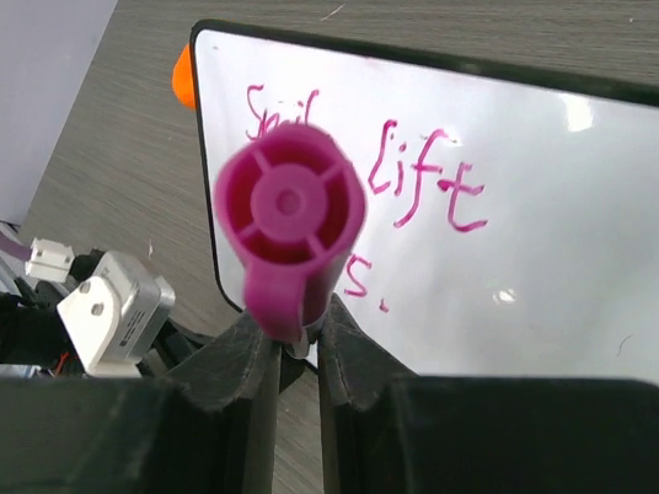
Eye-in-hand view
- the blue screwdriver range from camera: not found
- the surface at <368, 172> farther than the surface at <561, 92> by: 6 cm
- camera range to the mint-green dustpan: not in this picture
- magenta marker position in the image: <288, 210>
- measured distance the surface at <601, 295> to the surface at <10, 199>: 79 cm
